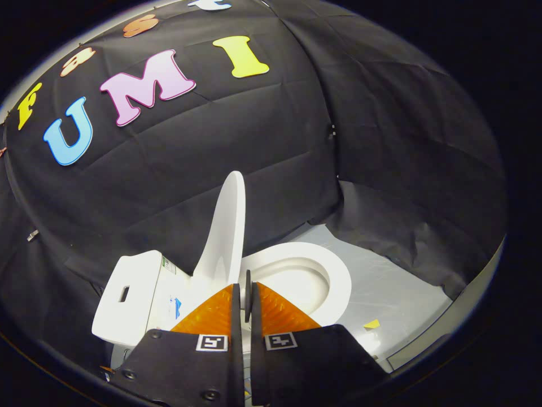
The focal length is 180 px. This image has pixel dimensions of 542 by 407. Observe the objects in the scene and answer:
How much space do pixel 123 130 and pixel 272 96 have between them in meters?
0.662

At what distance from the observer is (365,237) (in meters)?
1.055

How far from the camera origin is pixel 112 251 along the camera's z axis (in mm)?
709

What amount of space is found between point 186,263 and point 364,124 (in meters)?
1.323

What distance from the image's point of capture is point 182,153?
666 millimetres

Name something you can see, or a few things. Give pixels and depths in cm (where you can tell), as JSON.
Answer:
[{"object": "toilet lid", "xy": [226, 226]}, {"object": "small yellow scrap", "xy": [372, 324]}, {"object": "white toilet", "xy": [142, 293], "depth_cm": 31.6}, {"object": "pale floor", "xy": [385, 293]}, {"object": "black cloth wall", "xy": [226, 147], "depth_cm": 73.4}]

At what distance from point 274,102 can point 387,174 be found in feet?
2.151

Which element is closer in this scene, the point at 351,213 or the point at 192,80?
the point at 192,80

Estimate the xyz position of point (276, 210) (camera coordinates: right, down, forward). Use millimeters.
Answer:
(31, 41, 1018)

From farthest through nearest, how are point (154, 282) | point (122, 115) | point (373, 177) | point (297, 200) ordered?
point (297, 200)
point (373, 177)
point (122, 115)
point (154, 282)

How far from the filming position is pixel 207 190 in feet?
2.631

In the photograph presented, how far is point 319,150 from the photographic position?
0.937 meters

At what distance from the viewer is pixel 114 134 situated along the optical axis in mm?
482

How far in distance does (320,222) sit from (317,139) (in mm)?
665

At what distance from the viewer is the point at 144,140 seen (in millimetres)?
565

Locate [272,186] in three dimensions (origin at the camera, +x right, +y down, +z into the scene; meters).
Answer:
(0.011, -0.101, 0.929)

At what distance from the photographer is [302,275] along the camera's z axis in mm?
564

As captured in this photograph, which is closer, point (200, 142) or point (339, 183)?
point (200, 142)
